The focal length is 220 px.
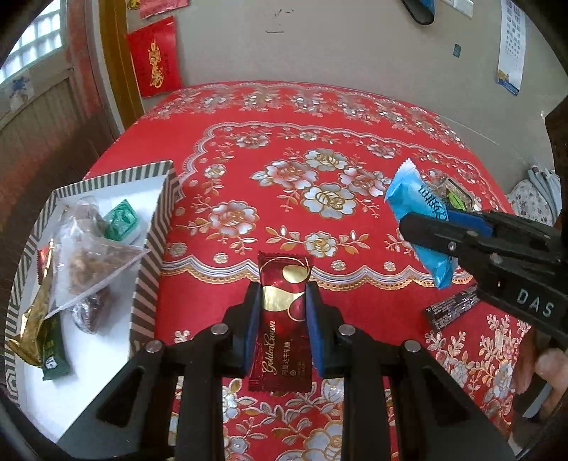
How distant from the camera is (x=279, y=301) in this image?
11.3cm

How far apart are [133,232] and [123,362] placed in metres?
0.119

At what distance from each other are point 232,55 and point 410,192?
61.4 centimetres

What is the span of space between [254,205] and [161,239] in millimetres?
97

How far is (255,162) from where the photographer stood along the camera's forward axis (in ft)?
0.856

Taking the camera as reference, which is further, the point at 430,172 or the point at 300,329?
the point at 430,172

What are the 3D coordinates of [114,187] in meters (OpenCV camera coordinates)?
(-0.205, -0.057, 0.206)

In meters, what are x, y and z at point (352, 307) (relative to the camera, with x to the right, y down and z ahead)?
(0.057, 0.059, 0.161)

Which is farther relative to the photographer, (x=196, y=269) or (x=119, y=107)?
(x=119, y=107)

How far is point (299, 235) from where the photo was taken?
200mm

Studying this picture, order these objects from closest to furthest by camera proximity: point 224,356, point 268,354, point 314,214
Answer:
point 224,356 < point 268,354 < point 314,214

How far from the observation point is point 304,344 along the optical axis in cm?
10.3

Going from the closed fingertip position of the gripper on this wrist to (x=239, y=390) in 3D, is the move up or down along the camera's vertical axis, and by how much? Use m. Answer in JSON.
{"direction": "down", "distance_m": 0.073}

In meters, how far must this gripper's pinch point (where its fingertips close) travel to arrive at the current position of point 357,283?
0.078

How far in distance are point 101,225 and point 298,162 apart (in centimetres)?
23.7

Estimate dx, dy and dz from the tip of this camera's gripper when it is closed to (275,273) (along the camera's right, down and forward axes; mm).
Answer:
(-3, -13, -8)

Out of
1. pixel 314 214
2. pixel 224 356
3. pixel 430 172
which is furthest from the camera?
pixel 430 172

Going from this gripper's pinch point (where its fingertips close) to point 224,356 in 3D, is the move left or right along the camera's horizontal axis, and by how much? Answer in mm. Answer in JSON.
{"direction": "left", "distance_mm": 20}

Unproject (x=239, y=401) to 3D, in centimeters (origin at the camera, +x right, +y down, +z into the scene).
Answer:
(-2.9, 11.5, 11.6)

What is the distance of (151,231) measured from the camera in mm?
154

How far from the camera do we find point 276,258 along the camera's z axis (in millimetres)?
130

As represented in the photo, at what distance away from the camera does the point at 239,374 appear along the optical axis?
0.216 ft

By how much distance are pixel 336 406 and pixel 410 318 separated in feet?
0.314

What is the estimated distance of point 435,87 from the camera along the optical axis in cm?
44.6

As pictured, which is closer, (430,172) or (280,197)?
(280,197)

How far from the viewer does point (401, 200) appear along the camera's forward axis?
118 mm

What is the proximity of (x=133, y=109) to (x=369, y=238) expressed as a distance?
0.770m
